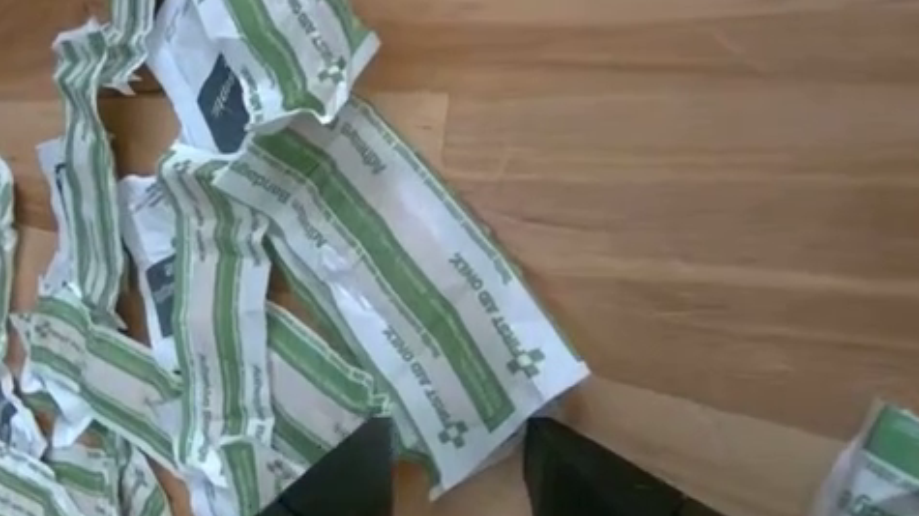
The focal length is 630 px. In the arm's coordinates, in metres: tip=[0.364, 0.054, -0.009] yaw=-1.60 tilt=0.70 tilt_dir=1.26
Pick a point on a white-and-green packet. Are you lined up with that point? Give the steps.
White-and-green packet: pixel (916, 499)
Going straight down, the gripper lands at: (495, 426)
Error right in the image ≈ 0.061 m
Error up in the image ≈ 0.003 m
Image right, in the arm's axes = (cos(yaw), sin(yaw)) = (cos(-1.60), sin(-1.60)) = (-0.029, -1.000)
Image up, in the arm's axes = (-sin(yaw), cos(yaw)) = (1.000, -0.029)
Move = error right × image right + error up × image up = 0.061 × (-0.029, -1.000) + 0.003 × (1.000, -0.029) = (0.001, -0.061) m
New position = tip + move = (0.364, 0.054) + (0.001, -0.061) = (0.365, -0.007) m
Distance to move = √(0.001² + (-0.061)²) = 0.061 m
Lined up (within 0.02 m)? 0.061 ≥ 0.02, so no
